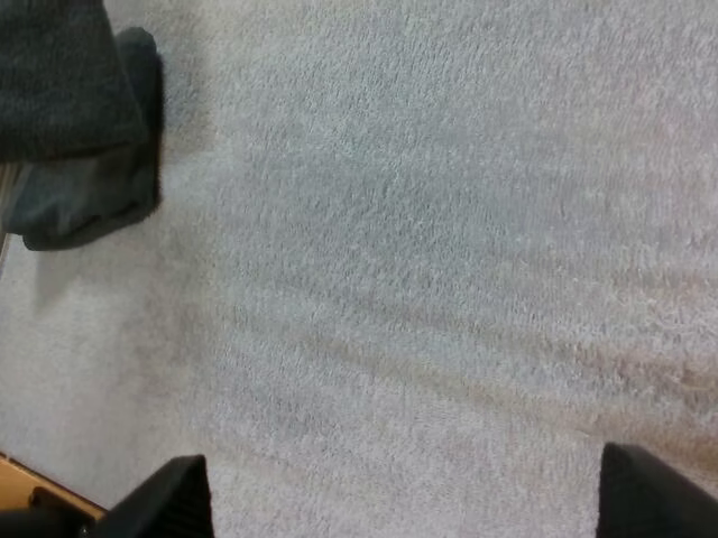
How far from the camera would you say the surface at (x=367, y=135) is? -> 40.2 cm
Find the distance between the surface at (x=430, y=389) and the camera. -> 35.7 cm
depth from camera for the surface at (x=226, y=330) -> 44.4 cm
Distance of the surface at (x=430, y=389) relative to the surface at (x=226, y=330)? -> 15.4 cm
